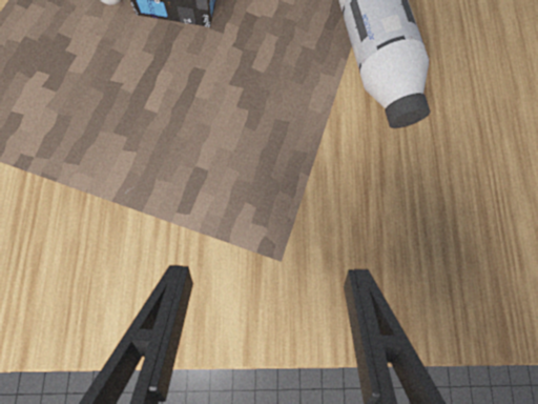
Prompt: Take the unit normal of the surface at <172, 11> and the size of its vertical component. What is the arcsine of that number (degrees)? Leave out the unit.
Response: 0

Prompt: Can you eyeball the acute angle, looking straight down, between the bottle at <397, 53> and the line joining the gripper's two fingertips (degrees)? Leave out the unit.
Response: 78

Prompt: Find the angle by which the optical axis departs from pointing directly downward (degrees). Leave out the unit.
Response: 14

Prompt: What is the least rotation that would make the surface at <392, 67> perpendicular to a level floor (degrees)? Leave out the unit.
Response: 48

